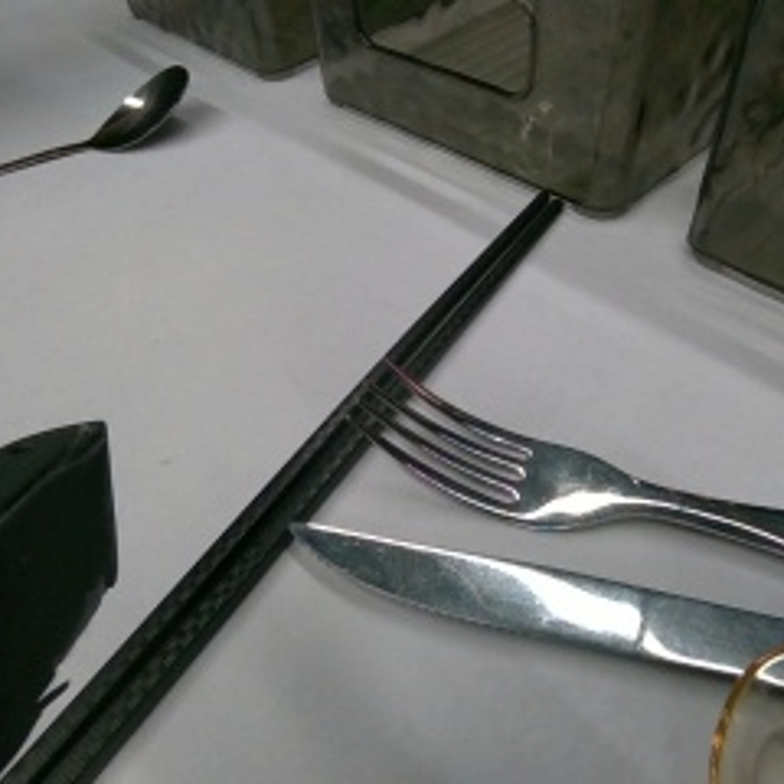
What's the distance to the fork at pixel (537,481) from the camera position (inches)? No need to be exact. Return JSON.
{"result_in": 6}
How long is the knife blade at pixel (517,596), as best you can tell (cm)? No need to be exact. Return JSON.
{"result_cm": 9}
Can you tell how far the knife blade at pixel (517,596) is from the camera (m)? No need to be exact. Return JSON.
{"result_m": 0.15}
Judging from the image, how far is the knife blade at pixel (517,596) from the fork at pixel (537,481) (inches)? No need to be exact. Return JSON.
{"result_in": 1}
